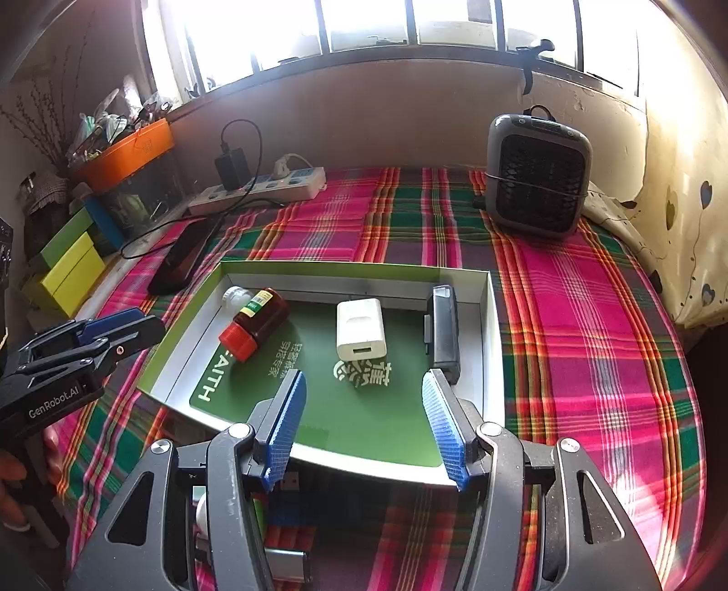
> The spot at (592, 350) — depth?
6.6 inches, roughly.
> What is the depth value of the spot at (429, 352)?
Looks like 6.9 inches.
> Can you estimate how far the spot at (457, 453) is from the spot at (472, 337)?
Approximately 5.3 inches.
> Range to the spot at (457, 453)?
The camera is 2.8 inches from the spot at (457, 453).
